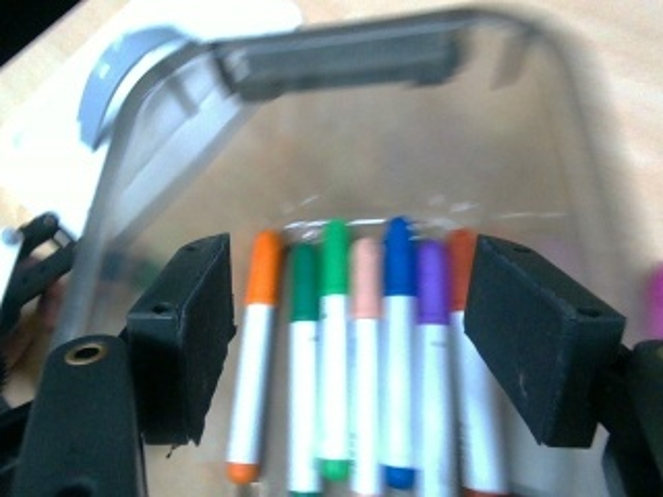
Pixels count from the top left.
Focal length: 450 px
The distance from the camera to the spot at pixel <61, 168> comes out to 0.332 m.
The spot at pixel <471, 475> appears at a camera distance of 0.203 m.
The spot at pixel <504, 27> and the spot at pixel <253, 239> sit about 0.181 m from each other.
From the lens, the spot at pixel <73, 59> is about 0.380 m away.
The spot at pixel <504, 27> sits 0.161 m from the camera.
